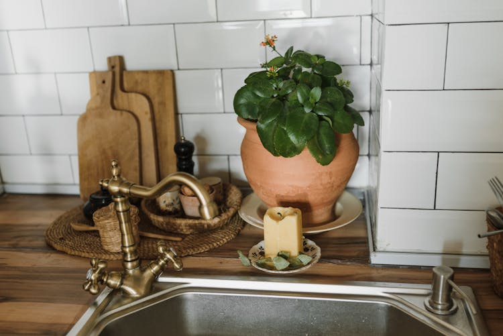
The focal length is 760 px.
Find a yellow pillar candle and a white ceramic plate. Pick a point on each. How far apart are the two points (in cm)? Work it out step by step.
Yellow pillar candle: pixel (282, 231), depth: about 145.7 cm
White ceramic plate: pixel (340, 209), depth: about 166.6 cm
Difference in the image plane: about 13.8 cm
Depth difference = 166.6 - 145.7 = 20.9 cm
Distance = sqrt(difference in the image plane^2 + depth difference^2) = sqrt(13.8^2 + 20.9^2) = 25.0 cm
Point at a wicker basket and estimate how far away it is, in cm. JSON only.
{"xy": [194, 222], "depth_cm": 159.3}
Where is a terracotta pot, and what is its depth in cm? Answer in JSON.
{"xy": [298, 176], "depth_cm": 152.5}
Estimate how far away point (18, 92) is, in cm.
184.4
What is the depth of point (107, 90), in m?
1.757
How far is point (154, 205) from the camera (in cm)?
170.5
